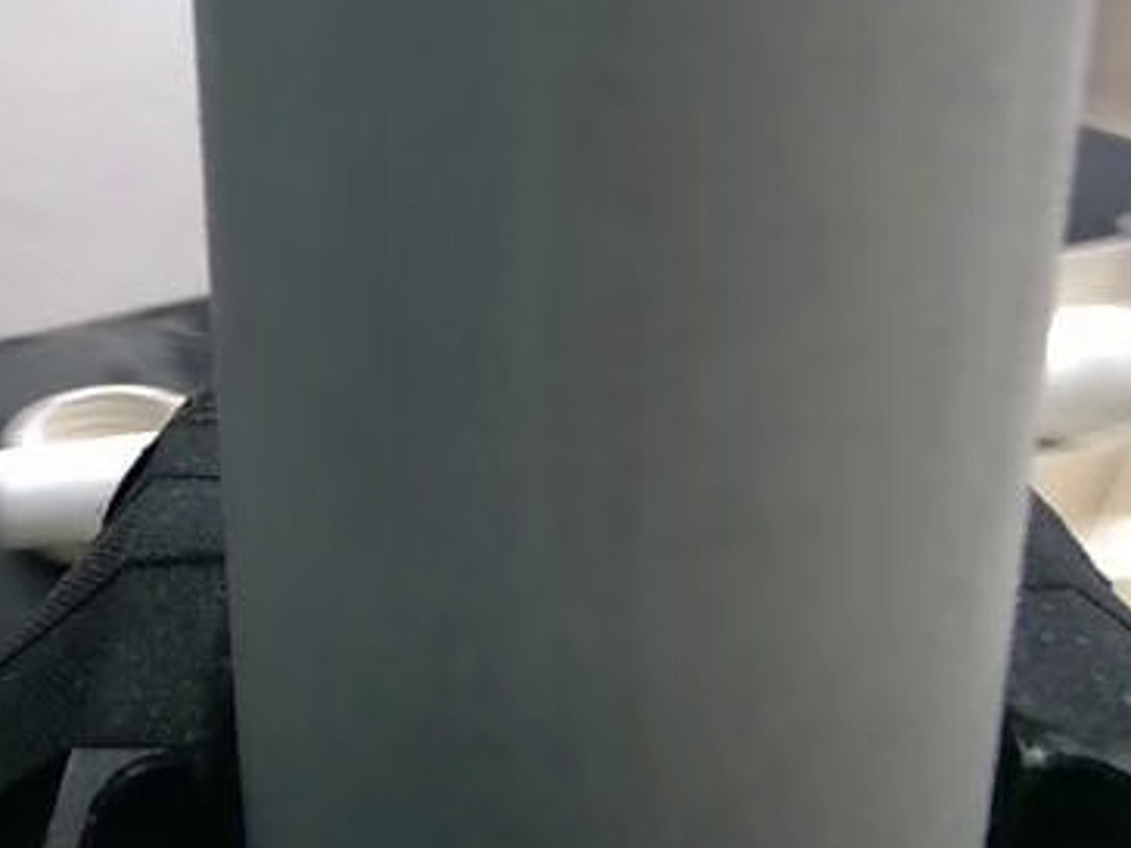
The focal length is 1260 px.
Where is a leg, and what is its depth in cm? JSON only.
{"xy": [654, 225], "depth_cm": 5.8}
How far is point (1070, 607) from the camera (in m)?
0.069
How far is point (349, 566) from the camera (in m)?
0.056
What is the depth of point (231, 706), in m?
0.060
